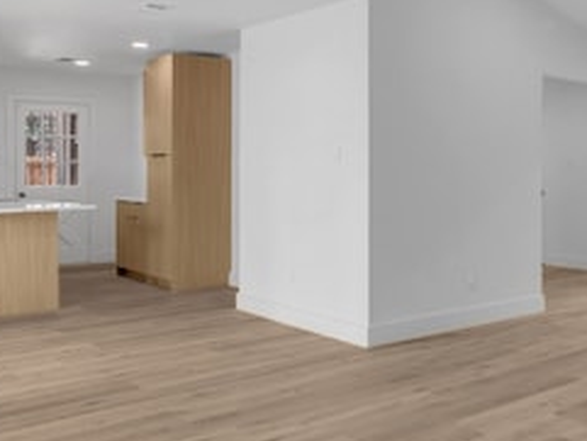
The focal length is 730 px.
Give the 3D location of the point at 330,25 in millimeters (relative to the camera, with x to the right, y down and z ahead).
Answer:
(299, -1530, 5743)

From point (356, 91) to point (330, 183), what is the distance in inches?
30.7

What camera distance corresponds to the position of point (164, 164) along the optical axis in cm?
849

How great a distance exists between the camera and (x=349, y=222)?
5588mm

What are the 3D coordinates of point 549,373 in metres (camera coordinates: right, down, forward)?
(1.60, 0.97, 4.47)

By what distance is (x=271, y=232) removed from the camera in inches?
259

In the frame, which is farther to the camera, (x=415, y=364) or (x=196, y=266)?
(x=196, y=266)

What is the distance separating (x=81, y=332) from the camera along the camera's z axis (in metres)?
6.43

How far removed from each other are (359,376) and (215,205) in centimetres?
420

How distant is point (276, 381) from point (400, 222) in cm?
155

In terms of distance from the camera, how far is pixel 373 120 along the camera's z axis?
5.36 meters

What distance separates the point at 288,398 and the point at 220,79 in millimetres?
5001

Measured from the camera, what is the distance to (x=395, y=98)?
5463mm

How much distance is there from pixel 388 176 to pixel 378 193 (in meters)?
0.15

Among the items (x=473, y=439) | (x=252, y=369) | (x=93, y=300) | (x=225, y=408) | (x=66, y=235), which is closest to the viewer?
(x=473, y=439)

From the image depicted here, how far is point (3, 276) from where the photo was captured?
7210 mm

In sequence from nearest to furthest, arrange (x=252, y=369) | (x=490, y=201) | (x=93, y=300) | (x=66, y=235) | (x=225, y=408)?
1. (x=225, y=408)
2. (x=252, y=369)
3. (x=490, y=201)
4. (x=93, y=300)
5. (x=66, y=235)

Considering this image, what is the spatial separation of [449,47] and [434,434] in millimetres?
3292

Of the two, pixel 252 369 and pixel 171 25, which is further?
pixel 171 25

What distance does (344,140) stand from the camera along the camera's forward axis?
562 centimetres

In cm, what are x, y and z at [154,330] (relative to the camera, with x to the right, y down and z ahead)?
(-103, 85, 637)

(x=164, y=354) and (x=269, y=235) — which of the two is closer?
(x=164, y=354)

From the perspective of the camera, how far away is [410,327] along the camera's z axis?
5.60 m
